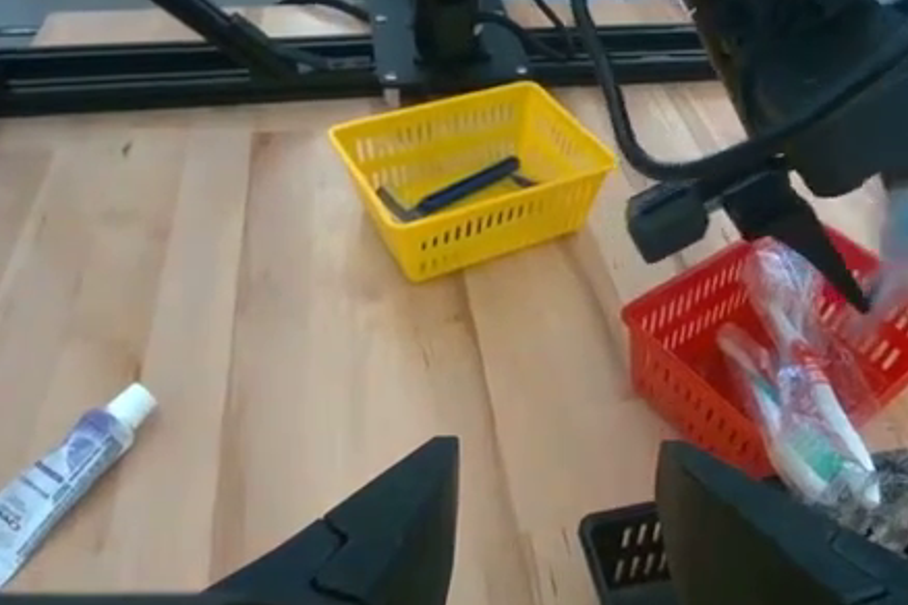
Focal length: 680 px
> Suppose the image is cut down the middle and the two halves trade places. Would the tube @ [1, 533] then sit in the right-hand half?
yes
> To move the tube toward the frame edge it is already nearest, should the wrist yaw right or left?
right
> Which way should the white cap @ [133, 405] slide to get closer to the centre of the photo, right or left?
right
